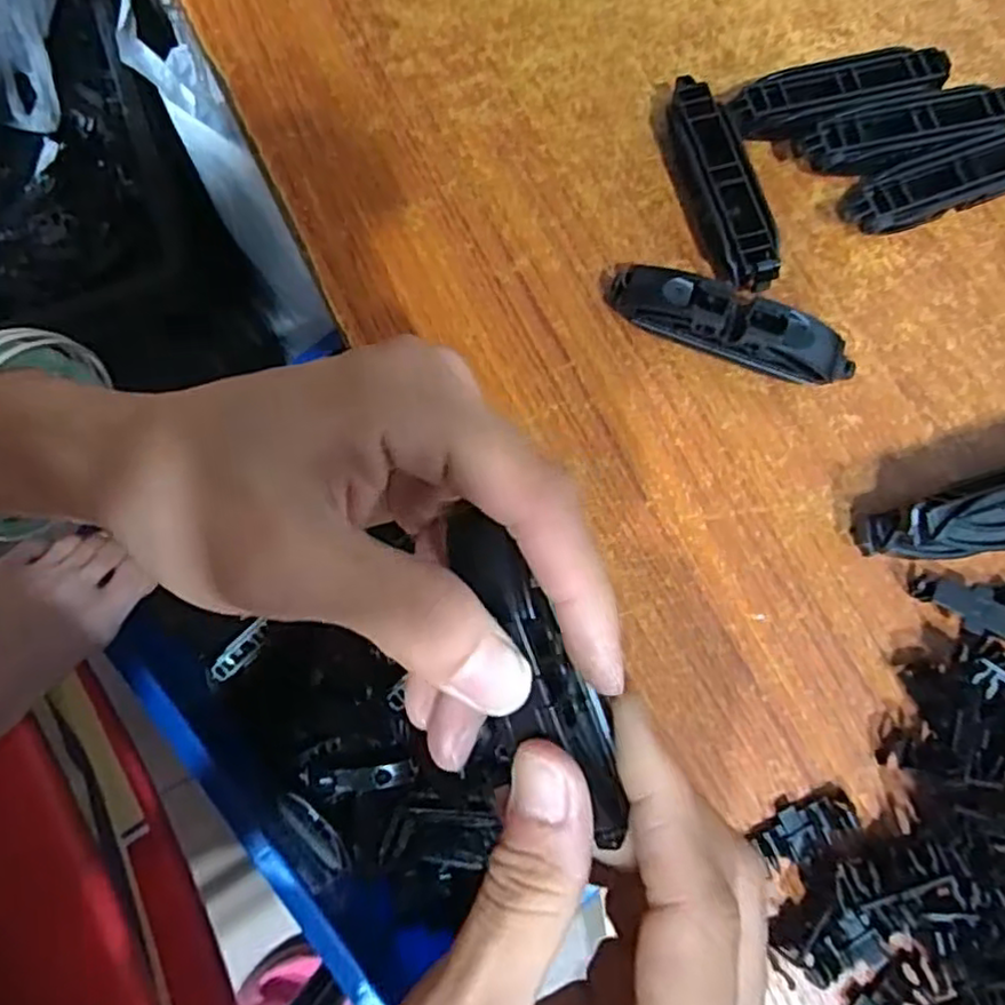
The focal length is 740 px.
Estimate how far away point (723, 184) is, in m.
0.246
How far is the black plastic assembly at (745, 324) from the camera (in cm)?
24.1
